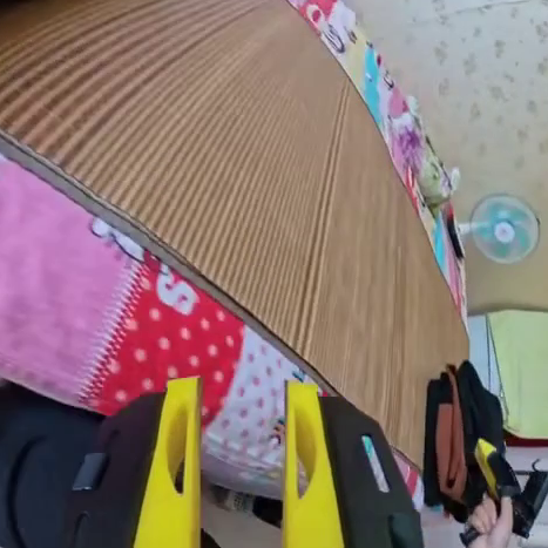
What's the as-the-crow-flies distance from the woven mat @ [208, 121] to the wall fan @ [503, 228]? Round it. It's about 151 cm.
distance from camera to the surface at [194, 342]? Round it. Depth: 24 cm.
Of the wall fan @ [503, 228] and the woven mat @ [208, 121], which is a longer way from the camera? My answer is the wall fan.
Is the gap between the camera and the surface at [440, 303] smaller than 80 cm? No.
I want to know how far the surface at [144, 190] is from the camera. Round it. 24 cm from the camera.
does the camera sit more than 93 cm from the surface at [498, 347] Yes.
